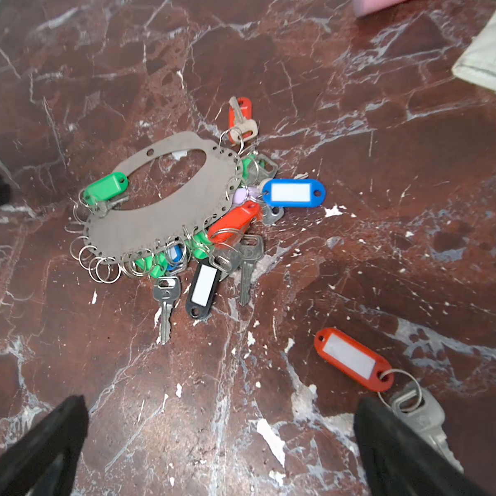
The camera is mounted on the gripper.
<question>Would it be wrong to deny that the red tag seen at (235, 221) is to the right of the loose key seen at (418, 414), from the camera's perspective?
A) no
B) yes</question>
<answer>A)</answer>
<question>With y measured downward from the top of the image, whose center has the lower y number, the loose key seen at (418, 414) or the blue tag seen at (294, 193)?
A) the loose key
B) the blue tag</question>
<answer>B)</answer>
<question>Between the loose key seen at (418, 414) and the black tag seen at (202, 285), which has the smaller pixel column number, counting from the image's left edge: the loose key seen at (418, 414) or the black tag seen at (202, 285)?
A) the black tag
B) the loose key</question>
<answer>A)</answer>
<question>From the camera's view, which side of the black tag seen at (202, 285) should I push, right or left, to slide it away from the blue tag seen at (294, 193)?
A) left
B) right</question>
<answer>B)</answer>
